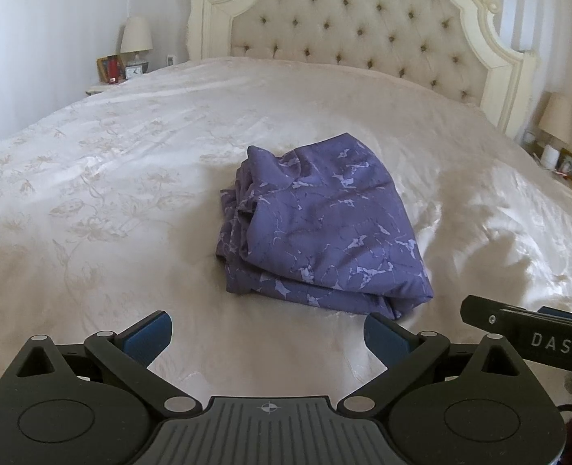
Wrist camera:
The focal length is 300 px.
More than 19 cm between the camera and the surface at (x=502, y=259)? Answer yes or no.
yes
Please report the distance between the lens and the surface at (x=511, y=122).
I'd estimate 122 cm.
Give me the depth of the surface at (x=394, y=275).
About 29 cm.
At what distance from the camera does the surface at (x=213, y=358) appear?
Its depth is about 25 cm.
